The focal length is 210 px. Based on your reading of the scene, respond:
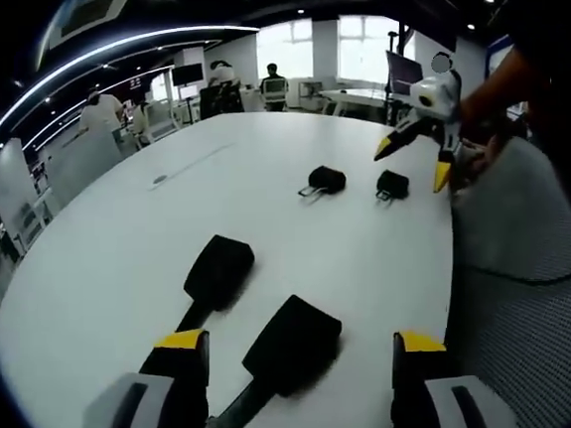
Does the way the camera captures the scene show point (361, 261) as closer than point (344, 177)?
Yes

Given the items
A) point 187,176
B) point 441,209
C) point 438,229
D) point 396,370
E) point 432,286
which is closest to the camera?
point 396,370

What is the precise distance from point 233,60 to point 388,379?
6.808 meters

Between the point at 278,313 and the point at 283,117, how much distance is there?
2.643ft

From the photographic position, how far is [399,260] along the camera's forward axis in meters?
0.208

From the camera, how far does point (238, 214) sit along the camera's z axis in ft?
0.960

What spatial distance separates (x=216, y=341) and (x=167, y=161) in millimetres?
526

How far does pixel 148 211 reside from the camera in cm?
32.7

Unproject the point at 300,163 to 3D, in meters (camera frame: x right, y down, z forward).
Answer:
(0.029, -0.101, 0.411)

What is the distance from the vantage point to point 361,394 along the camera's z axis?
109mm

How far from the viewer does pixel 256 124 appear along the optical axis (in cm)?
73.6

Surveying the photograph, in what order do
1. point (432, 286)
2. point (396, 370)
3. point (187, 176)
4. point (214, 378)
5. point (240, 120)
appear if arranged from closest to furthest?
point (396, 370)
point (214, 378)
point (432, 286)
point (187, 176)
point (240, 120)

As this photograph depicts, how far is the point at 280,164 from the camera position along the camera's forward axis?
1.355 feet

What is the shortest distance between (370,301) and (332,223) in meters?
0.114

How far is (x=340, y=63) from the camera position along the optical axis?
393.8cm

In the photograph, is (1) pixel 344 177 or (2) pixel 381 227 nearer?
(2) pixel 381 227

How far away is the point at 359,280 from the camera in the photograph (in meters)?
0.195

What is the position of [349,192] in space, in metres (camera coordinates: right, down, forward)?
(0.099, -0.035, 0.318)

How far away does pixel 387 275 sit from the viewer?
19.5 cm

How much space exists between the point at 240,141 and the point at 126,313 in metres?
0.507

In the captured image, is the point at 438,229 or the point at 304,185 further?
the point at 304,185

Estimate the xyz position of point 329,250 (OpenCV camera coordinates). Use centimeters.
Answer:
(4.9, 4.1, 23.0)

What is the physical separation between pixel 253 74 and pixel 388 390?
633.4 centimetres
